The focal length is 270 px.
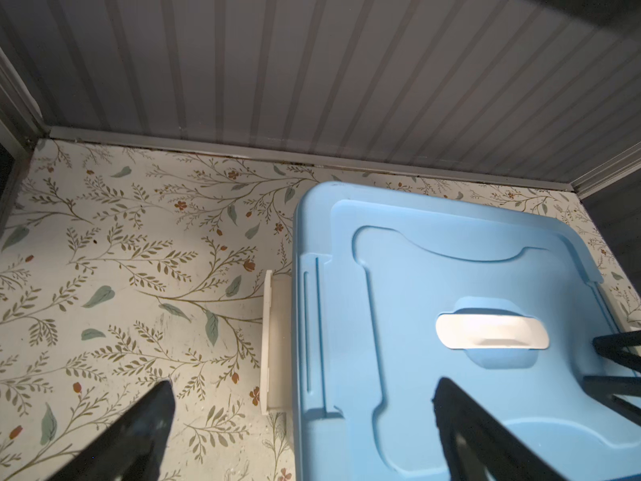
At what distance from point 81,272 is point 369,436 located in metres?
0.345

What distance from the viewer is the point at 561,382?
0.229 metres

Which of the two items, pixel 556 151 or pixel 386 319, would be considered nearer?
pixel 386 319

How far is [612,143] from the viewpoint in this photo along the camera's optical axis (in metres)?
0.658

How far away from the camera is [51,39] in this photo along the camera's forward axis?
11.68 inches

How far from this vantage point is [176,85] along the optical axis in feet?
1.209

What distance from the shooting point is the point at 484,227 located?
28.4cm

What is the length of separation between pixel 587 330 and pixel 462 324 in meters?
0.143

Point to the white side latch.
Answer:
[272,341]

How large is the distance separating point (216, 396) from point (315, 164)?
373mm

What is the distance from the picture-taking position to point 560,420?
214 mm

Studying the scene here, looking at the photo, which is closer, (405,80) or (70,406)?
(70,406)

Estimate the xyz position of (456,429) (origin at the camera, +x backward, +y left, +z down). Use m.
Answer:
(-0.084, -0.040, 0.053)

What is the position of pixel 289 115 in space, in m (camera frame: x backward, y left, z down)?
(-0.444, 0.053, -0.194)

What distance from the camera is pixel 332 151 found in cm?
53.4

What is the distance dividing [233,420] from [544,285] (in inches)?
13.45

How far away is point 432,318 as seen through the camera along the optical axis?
0.216 m

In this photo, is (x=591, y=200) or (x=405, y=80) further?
(x=591, y=200)
